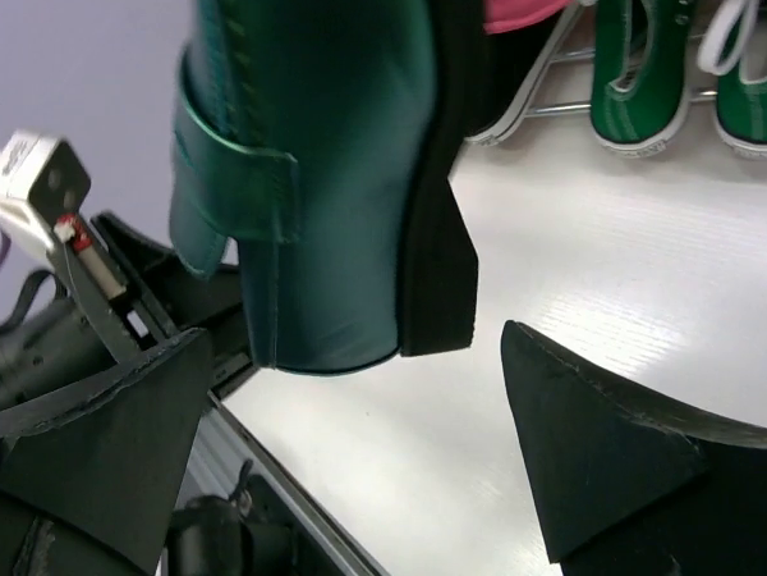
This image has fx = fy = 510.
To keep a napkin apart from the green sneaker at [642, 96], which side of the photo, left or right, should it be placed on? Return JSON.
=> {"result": "left"}
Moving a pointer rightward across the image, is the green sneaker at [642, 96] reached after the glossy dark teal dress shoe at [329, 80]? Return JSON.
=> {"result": "yes"}
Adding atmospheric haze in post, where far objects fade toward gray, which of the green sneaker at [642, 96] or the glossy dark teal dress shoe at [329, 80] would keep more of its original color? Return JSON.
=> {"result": "the glossy dark teal dress shoe"}
